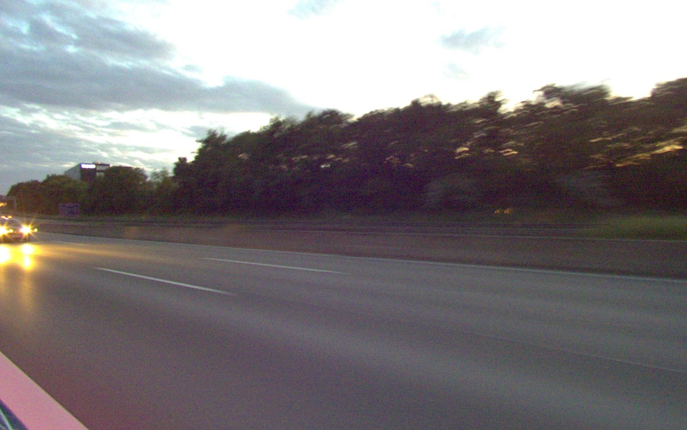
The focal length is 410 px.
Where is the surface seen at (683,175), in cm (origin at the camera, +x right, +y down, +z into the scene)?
(2358, -269, 2948)

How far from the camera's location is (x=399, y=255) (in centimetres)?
1441

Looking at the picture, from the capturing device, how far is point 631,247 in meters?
10.5

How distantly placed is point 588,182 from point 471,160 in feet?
37.5

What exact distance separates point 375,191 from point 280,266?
33826 millimetres

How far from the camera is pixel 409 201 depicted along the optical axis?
142 ft

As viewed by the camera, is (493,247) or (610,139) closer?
(493,247)

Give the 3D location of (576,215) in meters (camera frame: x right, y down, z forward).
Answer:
(17.78, 0.05, 32.26)

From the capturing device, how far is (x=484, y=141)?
43984 mm

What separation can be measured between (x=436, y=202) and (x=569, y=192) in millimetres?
11240

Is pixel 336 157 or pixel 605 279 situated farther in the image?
pixel 336 157

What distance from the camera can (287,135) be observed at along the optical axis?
63.3 meters

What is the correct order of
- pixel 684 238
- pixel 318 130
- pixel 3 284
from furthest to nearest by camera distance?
pixel 318 130 > pixel 684 238 > pixel 3 284

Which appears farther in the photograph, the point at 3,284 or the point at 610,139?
the point at 610,139

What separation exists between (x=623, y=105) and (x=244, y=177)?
164 ft

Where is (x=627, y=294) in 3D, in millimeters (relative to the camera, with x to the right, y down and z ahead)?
(5018, 1369, 7521)

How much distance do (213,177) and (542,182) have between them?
50.2m

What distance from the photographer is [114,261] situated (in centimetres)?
1414

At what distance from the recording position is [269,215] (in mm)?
56423

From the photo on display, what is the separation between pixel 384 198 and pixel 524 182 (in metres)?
14.0

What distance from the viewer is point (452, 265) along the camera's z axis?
12313 mm

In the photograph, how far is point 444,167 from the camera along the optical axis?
142 feet

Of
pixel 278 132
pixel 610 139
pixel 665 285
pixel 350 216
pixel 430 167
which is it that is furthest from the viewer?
pixel 278 132
